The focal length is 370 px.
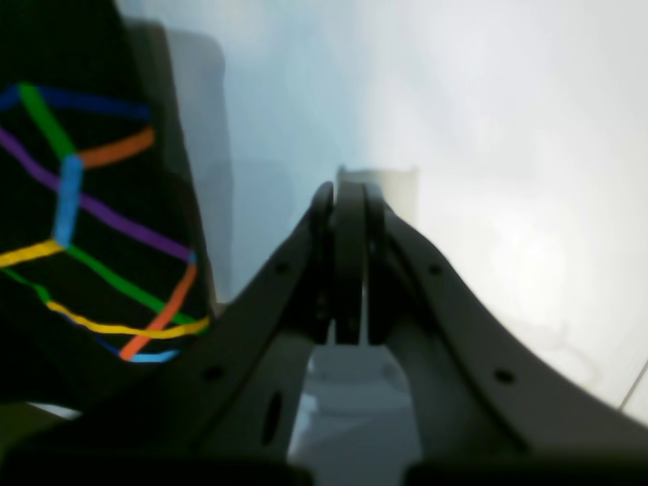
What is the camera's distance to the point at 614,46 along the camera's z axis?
0.392 feet

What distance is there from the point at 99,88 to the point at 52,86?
0.073 ft

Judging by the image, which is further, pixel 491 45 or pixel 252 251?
pixel 252 251

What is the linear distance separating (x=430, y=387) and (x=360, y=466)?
6.61 inches

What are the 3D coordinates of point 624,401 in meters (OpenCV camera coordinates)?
(0.137, 0.072, 0.156)

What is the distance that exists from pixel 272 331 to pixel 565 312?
14.1 centimetres

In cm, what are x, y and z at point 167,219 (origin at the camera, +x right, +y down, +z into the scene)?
(-7.0, -1.1, 17.3)

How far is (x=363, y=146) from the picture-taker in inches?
5.98

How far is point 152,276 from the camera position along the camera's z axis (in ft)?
0.593

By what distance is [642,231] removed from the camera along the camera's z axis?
0.440 ft

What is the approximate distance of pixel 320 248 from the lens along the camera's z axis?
9.3 cm

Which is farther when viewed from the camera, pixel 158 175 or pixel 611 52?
pixel 158 175

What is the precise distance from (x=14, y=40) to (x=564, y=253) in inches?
9.76

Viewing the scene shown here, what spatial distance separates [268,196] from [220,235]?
32mm

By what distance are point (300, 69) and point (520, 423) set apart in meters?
0.143

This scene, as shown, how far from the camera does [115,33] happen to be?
0.155m

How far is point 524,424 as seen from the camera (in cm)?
4.7

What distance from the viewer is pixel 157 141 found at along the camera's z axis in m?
0.172

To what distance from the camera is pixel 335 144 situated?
154 mm

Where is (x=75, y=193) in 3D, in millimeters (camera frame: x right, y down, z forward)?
(-110, -22, 175)
